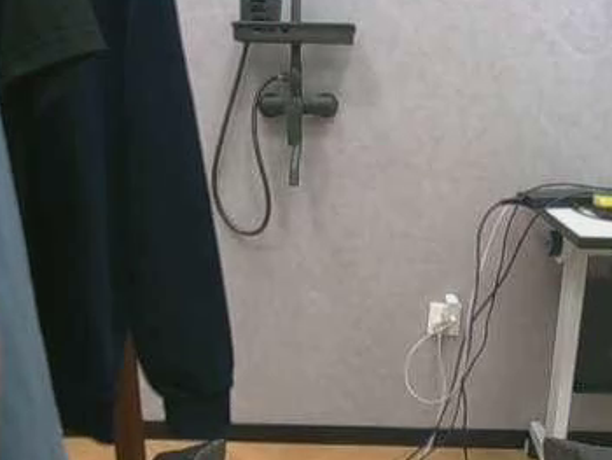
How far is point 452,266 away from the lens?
1.78 metres

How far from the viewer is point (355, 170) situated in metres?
1.75

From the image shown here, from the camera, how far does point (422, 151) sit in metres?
1.73

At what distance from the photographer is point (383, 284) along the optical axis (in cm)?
180.9

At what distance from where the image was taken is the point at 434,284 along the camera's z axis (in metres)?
1.80

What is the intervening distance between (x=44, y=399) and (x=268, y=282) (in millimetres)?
1250

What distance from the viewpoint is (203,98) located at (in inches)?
67.56

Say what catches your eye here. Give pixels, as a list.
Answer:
- garment (132, 163)

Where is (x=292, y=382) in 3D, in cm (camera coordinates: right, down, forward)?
(-3.4, 42.2, 189.0)

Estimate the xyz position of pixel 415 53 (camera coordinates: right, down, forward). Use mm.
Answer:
(265, -421, 1684)

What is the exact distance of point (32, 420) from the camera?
1.907 ft

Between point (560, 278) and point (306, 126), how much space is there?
29.89 inches

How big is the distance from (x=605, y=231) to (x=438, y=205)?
54.4 cm

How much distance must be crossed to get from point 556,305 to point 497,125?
497 millimetres

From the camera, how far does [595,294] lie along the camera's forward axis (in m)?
1.58
